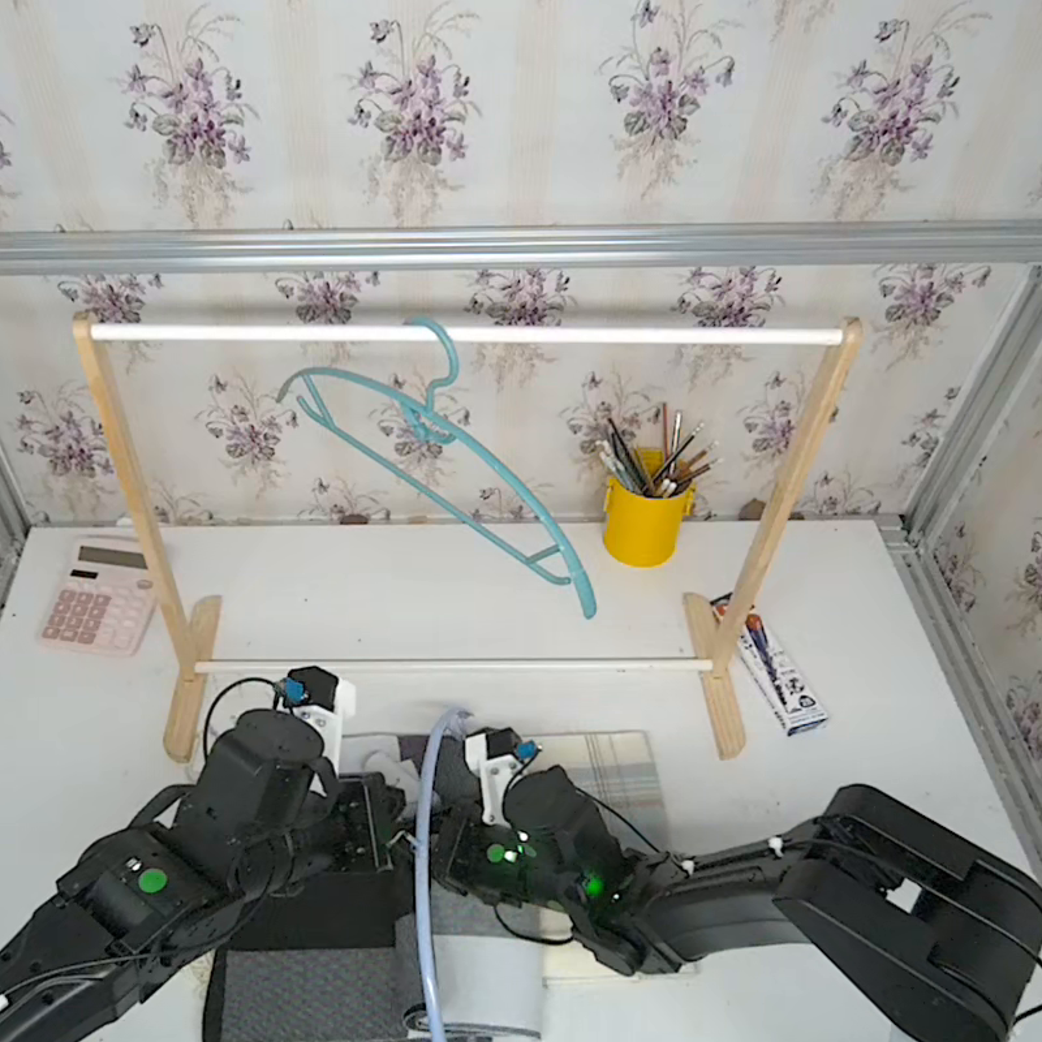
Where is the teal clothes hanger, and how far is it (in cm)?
(535, 563), 81.9 cm
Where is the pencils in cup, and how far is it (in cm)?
(680, 460), 114.1 cm
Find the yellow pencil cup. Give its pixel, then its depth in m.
(642, 530), 1.167 m
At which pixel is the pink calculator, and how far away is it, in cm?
(100, 598), 112.9 cm
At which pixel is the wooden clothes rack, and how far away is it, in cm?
(713, 637), 110.4 cm
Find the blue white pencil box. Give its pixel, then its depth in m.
(796, 705), 1.045 m
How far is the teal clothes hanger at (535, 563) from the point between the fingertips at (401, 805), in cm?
23.4
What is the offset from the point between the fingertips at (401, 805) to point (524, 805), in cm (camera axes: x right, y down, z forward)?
9.4, -0.9, -4.3
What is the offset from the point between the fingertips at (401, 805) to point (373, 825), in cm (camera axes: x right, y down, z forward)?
-1.6, -0.9, -10.8
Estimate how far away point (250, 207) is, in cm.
97.0
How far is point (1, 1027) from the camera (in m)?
0.467
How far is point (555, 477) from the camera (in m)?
1.223
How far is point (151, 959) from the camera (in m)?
0.517
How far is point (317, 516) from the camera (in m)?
1.269
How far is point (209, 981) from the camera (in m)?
0.842
